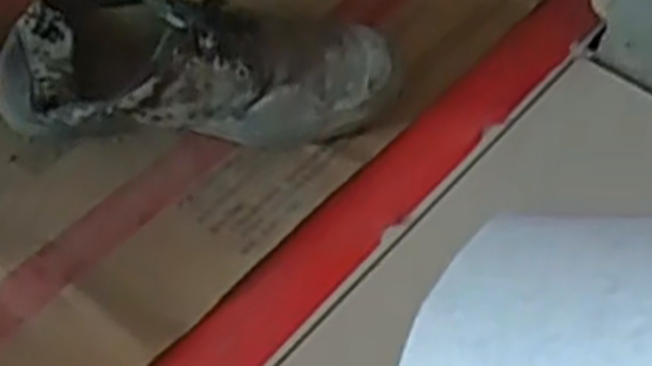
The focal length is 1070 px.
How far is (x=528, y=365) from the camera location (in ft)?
1.231

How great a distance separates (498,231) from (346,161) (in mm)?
287

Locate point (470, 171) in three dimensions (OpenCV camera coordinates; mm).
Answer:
(96, -7, 738)

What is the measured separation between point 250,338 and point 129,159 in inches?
6.28

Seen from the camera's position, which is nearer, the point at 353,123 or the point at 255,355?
the point at 255,355

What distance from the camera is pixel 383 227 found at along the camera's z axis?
713mm

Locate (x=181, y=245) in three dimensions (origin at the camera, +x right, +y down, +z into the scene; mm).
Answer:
(-91, 39, 669)

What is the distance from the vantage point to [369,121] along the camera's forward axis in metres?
0.732

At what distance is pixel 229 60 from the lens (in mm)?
673

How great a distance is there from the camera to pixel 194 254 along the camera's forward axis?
669 millimetres

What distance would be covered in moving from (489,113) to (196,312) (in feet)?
0.891

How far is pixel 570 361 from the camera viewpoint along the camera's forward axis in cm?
36.4

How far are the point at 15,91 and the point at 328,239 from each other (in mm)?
226

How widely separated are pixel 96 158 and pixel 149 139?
38 mm

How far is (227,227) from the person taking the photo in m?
0.689

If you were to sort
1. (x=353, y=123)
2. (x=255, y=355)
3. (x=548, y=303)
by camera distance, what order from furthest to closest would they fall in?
(x=353, y=123) > (x=255, y=355) > (x=548, y=303)

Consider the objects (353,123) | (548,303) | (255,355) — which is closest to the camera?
(548,303)

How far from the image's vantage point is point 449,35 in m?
0.851

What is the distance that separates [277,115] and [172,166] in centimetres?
7.7

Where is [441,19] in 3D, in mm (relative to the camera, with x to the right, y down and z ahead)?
(87, -126, 848)

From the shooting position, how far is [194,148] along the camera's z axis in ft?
2.351

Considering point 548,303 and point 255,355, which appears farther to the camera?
point 255,355
